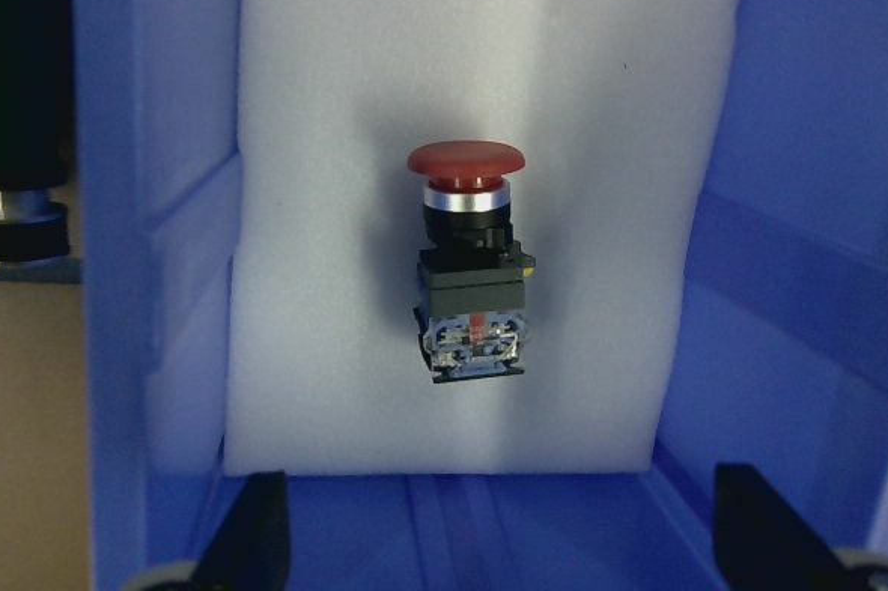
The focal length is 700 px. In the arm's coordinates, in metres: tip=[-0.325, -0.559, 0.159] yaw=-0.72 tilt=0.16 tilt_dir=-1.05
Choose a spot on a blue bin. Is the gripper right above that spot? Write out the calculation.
Blue bin: pixel (796, 376)
Going straight down, the gripper lands at: (444, 362)
Gap right in the image ≈ 0.104 m
Gap up in the image ≈ 0.002 m
Image right, in the arm's axes = (cos(yaw), sin(yaw)) = (cos(-0.72), sin(-0.72)) = (0.752, -0.659)
Image up, in the arm's axes = (-sin(yaw), cos(yaw)) = (0.659, 0.752)
Move = gap right × image right + gap up × image up = 0.104 × (0.752, -0.659) + 0.002 × (0.659, 0.752) = (0.080, -0.067) m
Goal = tip + move = (-0.325, -0.559) + (0.080, -0.067) = (-0.245, -0.626) m
Length of the move = √(0.080² + (-0.067)²) = 0.104 m
Lined up (within 0.02 m)? 0.104 ≥ 0.02, so no
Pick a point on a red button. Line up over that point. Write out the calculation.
Red button: pixel (465, 166)
Going straight down, the gripper lands at: (444, 362)
Gap right in the image ≈ 0.007 m
Gap up in the image ≈ 0.067 m
Image right, in the arm's axes = (cos(yaw), sin(yaw)) = (cos(-0.72), sin(-0.72)) = (0.752, -0.659)
Image up, in the arm's axes = (-sin(yaw), cos(yaw)) = (0.659, 0.752)
Move = gap right × image right + gap up × image up = 0.007 × (0.752, -0.659) + 0.067 × (0.659, 0.752) = (0.049, 0.046) m
Goal = tip + move = (-0.325, -0.559) + (0.049, 0.046) = (-0.276, -0.513) m
Length of the move = √(0.049² + 0.046²) = 0.067 m
Lined up to begin with (within 0.02 m)? 0.067 ≥ 0.02, so no
